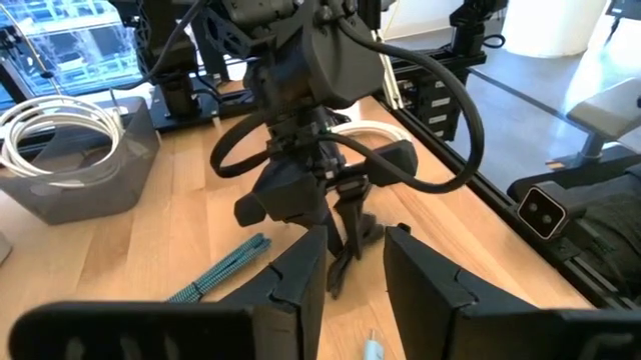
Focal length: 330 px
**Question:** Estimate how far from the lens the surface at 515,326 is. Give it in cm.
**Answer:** 4.2 centimeters.

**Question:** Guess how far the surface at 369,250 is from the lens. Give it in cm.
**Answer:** 35.5 centimeters.

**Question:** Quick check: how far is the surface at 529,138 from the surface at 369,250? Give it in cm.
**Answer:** 198.3 centimeters.

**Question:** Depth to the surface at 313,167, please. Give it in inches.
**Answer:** 10.3 inches.

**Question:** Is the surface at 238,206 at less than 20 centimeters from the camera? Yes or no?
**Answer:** No.

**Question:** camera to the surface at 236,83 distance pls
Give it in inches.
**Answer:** 27.6 inches.

